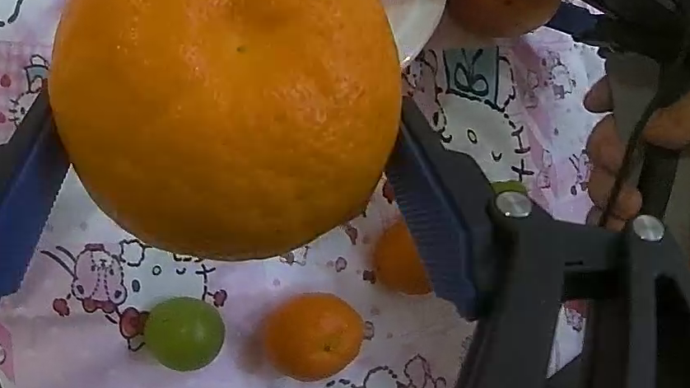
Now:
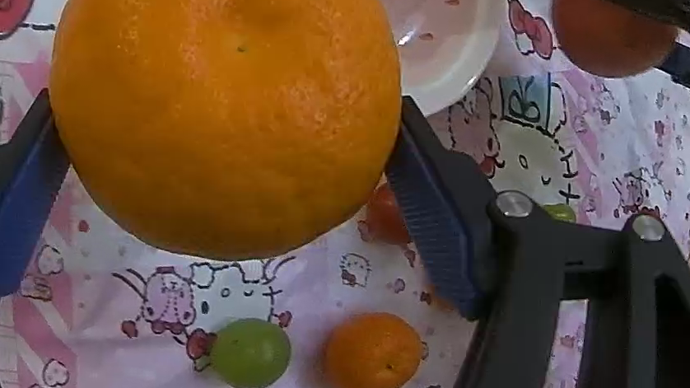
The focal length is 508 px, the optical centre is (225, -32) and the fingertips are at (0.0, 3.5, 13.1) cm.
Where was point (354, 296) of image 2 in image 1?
[292, 275]
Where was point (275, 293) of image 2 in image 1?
[208, 271]
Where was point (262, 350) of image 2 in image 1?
[194, 329]
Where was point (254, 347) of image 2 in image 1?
[186, 326]
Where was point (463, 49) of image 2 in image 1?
[406, 21]
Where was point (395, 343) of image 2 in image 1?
[335, 324]
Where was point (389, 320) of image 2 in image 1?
[329, 299]
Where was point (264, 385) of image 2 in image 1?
[201, 366]
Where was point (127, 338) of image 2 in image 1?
[59, 317]
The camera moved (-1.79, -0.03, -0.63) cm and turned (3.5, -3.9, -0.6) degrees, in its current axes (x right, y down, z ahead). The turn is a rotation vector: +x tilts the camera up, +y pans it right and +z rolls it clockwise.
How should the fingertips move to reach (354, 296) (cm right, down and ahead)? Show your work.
In image 1: (292, 275)
Lens distortion: too large to triangulate
Estimated depth ≈ 20.1 cm
Right of the camera ≈ 6.2 cm
Down from the camera ≈ 15.7 cm
From the fingertips = (right, down, depth) − fingertips = (6.2, 15.7, 20.1) − (0.0, 3.5, 13.1) = (6.2, 12.2, 7.0) cm
Between the fingers? no
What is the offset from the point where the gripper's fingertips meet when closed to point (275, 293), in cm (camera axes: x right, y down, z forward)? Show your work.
In image 1: (208, 271)
Lens distortion: too large to triangulate
Estimated depth ≈ 19.2 cm
Right of the camera ≈ 2.2 cm
Down from the camera ≈ 14.5 cm
From the fingertips = (right, down, depth) − fingertips = (2.2, 14.5, 19.2) − (0.0, 3.5, 13.1) = (2.2, 11.0, 6.1) cm
Between the fingers? no
